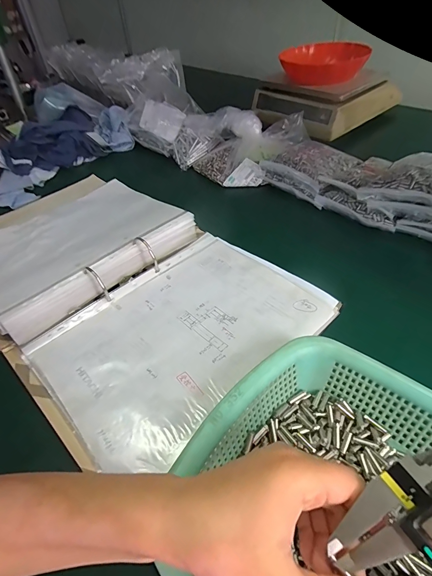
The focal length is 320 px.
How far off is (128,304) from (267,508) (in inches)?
12.09

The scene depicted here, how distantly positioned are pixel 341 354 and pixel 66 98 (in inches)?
39.25

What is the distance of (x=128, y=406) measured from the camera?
1.054ft

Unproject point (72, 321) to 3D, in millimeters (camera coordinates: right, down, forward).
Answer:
(-178, 42, 402)

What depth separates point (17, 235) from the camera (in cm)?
53.3

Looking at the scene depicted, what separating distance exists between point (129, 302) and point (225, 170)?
1.362ft

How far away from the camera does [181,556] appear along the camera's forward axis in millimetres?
160

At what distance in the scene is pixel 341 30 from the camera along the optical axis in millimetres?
1711

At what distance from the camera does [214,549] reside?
15.6cm

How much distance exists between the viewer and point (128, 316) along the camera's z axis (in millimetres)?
407

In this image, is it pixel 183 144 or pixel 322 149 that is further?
pixel 183 144

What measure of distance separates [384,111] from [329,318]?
2.556 feet

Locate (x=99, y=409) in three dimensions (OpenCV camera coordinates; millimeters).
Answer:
(-115, 120, 321)

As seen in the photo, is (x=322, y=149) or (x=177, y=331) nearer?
(x=177, y=331)

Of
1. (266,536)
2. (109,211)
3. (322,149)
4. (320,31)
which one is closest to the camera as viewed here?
(266,536)

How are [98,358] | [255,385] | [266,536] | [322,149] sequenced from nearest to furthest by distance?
[266,536] → [255,385] → [98,358] → [322,149]

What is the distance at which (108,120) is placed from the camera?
916mm

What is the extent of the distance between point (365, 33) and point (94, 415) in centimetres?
212.8

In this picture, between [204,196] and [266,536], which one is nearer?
[266,536]

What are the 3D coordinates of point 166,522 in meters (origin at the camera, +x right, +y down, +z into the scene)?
(-0.025, 0.122, 0.167)

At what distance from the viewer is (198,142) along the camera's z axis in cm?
77.9

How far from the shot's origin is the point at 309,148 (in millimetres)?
679

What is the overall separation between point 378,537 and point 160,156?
0.851 meters
